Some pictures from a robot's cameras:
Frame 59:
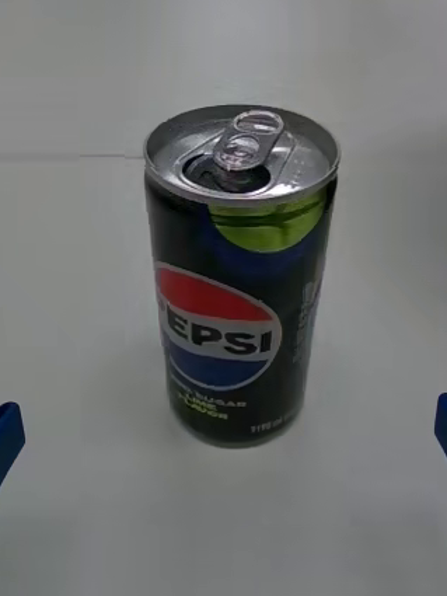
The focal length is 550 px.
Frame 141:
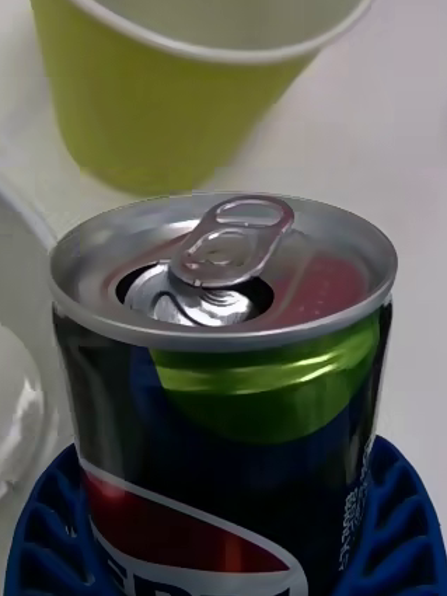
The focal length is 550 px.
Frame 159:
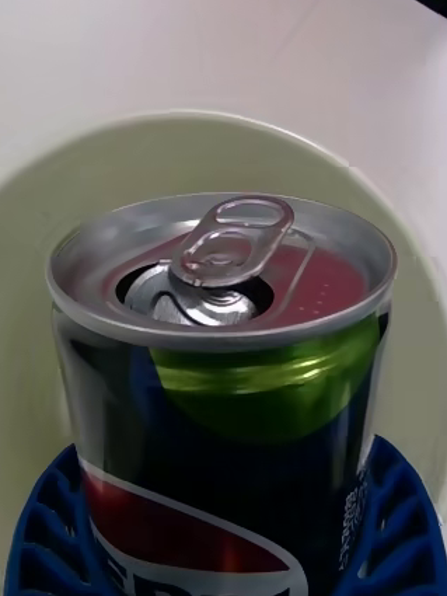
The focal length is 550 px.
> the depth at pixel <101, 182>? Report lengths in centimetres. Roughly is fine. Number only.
25
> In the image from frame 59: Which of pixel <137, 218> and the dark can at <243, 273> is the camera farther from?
pixel <137, 218>
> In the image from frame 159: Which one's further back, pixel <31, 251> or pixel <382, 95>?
pixel <382, 95>
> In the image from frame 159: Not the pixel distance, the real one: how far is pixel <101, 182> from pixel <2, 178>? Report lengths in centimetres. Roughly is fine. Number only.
5
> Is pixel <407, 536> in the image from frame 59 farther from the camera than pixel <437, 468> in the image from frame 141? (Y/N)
N
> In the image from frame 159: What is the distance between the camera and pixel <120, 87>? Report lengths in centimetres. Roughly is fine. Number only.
49
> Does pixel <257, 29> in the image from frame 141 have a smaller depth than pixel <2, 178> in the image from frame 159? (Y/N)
N
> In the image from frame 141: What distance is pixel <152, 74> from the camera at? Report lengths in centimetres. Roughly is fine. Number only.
27
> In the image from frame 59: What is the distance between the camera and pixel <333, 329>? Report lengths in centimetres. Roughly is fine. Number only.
24
